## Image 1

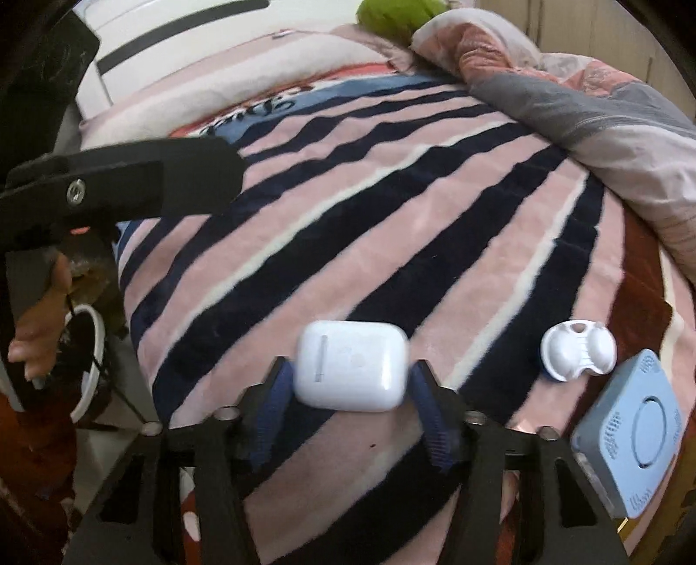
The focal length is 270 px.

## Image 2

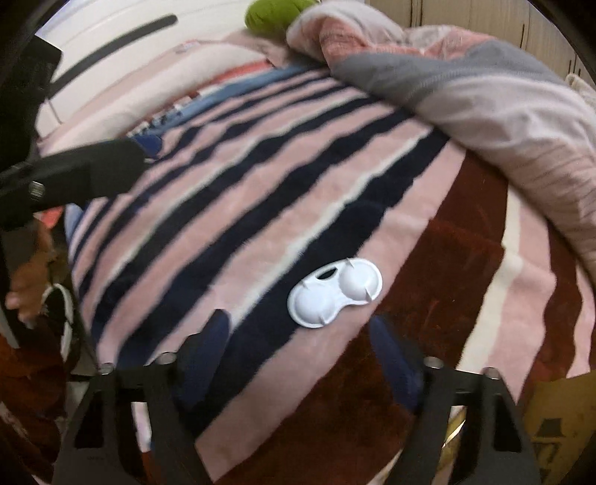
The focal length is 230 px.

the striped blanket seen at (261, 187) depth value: 20.8 centimeters
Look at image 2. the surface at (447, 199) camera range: 18.1 centimeters
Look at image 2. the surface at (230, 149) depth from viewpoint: 24.6 centimeters
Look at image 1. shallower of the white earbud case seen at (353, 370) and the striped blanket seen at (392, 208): the white earbud case
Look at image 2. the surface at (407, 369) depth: 6.8 centimeters
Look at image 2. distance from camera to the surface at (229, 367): 13.3 centimeters
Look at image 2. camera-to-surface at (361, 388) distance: 11.8 centimeters
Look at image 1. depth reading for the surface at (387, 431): 10.9 centimeters
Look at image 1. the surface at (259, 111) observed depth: 30.5 centimeters
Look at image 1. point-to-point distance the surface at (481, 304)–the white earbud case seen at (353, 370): 7.9 centimeters
